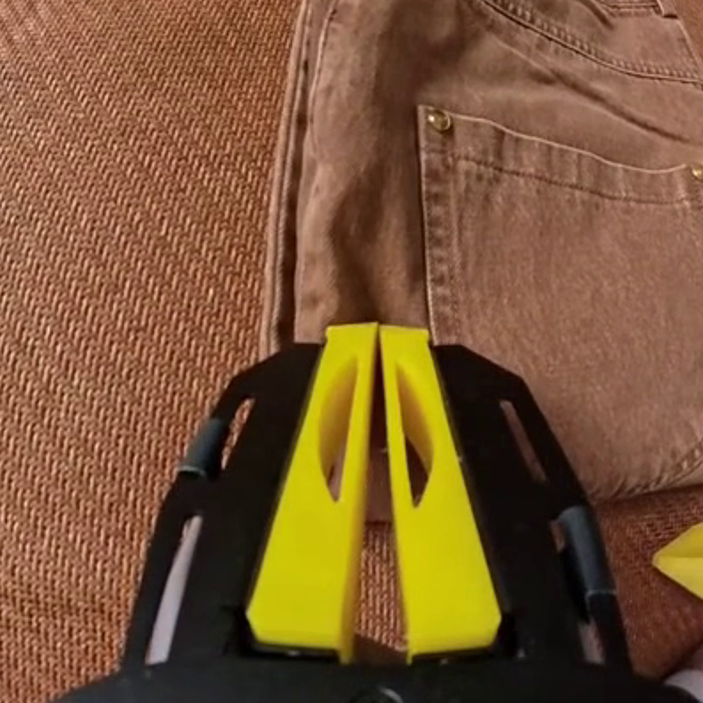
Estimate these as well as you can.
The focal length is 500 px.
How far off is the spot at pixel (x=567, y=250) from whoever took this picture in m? 0.446m.
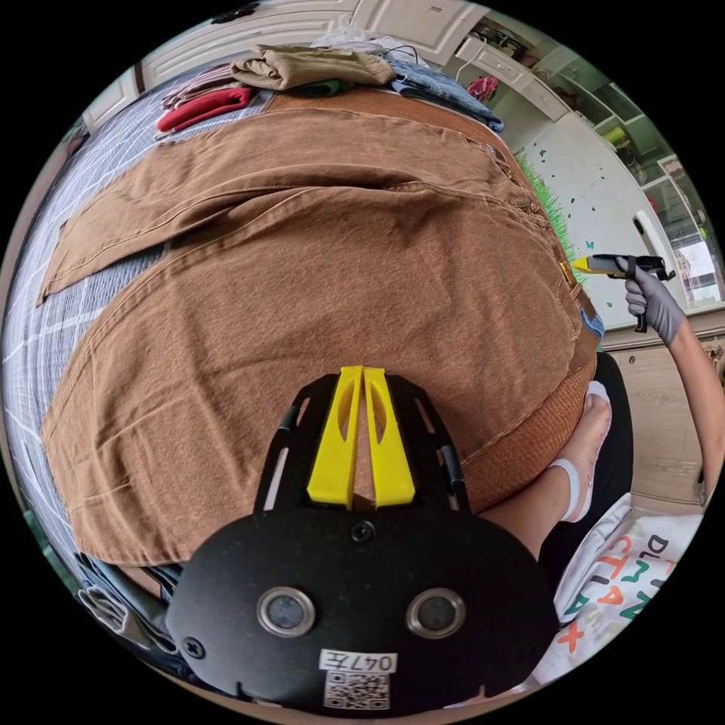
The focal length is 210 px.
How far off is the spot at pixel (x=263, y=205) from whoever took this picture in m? 0.327m.
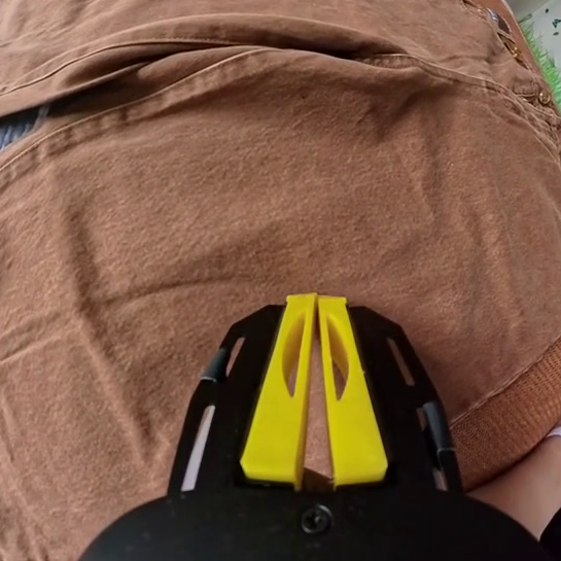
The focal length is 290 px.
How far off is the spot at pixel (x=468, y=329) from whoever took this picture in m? 0.437m.
